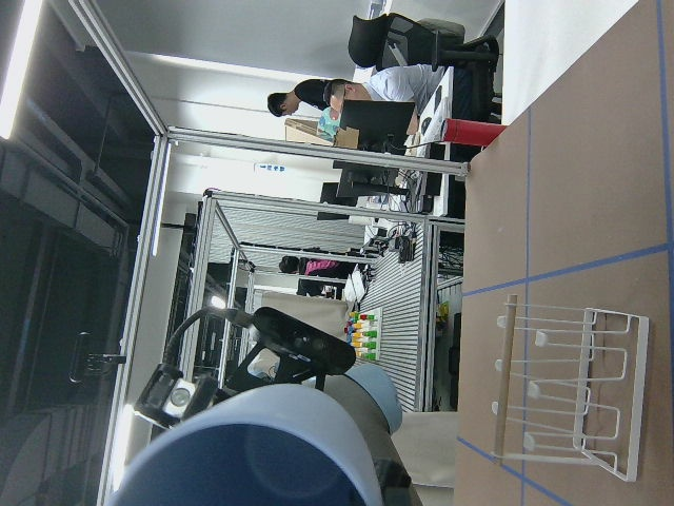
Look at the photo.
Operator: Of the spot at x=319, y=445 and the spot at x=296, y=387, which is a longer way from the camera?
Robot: The spot at x=296, y=387 sits farther back.
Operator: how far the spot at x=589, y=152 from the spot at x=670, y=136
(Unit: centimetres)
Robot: It comes to 19.2cm.
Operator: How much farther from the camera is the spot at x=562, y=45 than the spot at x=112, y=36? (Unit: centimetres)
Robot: 16.8cm, approximately.
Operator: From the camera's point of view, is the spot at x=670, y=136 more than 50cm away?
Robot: Yes
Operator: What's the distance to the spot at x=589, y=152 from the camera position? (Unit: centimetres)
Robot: I'd estimate 84.9cm.
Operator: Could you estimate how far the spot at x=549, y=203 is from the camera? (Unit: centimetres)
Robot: 97.5cm or so.
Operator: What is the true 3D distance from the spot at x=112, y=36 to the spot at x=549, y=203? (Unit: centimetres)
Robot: That's roughly 95.2cm.
